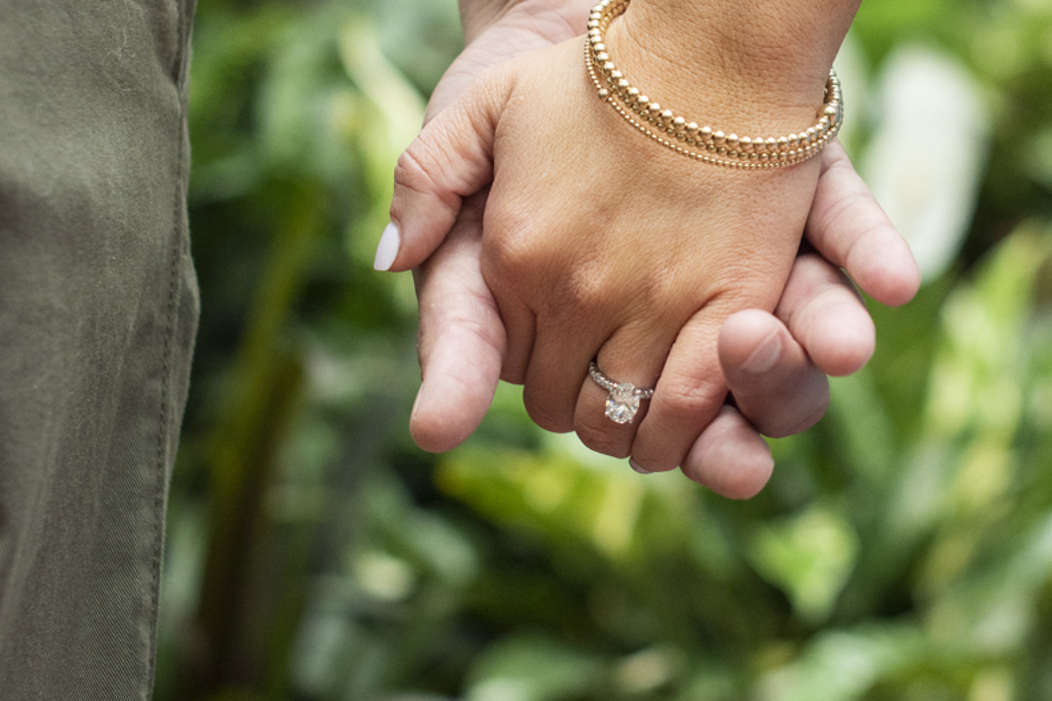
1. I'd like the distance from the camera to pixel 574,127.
It's roughly 26.3 inches from the lens.
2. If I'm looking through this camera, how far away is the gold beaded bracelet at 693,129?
Close to 25.5 inches.
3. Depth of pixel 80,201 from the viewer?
22.3 inches, roughly.
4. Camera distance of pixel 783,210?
Looks like 26.3 inches.
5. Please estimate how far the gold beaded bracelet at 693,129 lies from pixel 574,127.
Best guess: 1.3 inches.
